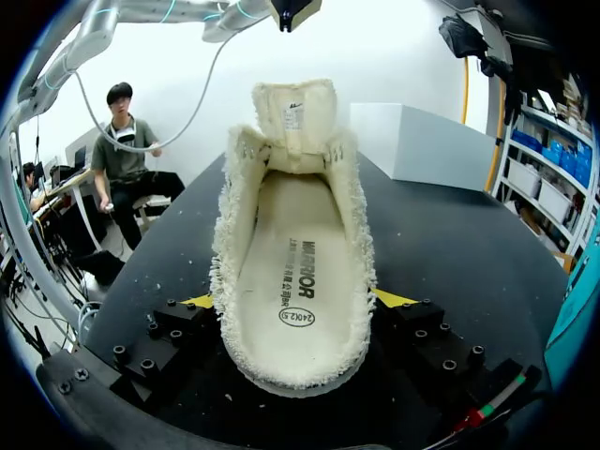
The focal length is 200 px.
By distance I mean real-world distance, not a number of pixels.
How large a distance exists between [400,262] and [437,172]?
11.16 inches

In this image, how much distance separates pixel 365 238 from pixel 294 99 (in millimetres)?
115

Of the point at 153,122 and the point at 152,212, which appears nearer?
the point at 153,122

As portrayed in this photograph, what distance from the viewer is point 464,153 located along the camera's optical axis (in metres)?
0.293

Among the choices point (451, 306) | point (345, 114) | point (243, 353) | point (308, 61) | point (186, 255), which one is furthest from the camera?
point (345, 114)

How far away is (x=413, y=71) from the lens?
111.5cm

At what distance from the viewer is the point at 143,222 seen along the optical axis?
1327 mm

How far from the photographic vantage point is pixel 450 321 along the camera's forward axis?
101mm

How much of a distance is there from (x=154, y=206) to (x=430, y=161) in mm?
2086

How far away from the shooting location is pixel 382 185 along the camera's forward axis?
12.21 inches

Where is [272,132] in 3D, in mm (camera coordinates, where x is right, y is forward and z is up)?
(-23, 146, 72)

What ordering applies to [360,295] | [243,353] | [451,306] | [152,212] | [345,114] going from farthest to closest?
1. [152,212]
2. [345,114]
3. [451,306]
4. [360,295]
5. [243,353]

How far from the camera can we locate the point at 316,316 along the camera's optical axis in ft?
0.287

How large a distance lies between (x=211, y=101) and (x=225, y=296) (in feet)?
5.352

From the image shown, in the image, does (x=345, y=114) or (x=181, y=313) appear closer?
(x=181, y=313)

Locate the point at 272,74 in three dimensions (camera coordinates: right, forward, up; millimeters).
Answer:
(-214, 1156, 1091)

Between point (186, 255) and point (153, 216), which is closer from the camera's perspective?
point (186, 255)

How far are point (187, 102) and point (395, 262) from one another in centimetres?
170.2

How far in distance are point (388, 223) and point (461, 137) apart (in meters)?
0.291

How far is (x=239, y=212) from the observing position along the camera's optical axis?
99mm

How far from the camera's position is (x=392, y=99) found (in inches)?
50.78

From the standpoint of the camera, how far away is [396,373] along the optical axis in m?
0.079

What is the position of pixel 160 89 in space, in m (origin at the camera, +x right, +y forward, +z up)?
(-1.147, 1.030, 1.084)
